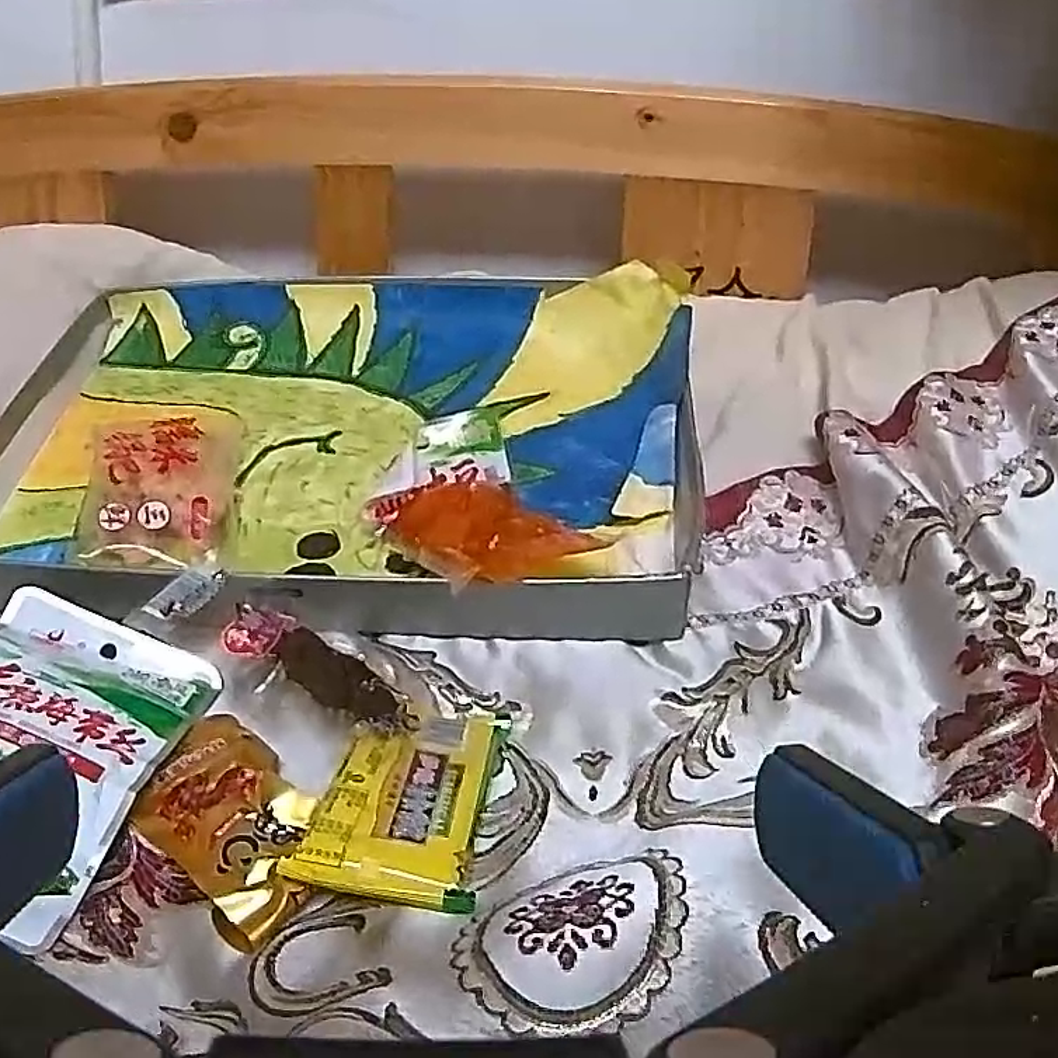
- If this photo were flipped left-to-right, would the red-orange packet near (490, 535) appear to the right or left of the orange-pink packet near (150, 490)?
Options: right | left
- left
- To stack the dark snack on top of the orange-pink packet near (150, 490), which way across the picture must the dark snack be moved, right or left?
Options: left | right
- left
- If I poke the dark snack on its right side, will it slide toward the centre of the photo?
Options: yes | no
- no
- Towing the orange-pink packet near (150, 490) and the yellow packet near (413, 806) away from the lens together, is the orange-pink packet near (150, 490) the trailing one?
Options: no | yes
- no
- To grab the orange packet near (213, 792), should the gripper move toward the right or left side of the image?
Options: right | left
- left
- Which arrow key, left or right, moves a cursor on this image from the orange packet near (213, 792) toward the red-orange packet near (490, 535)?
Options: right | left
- right
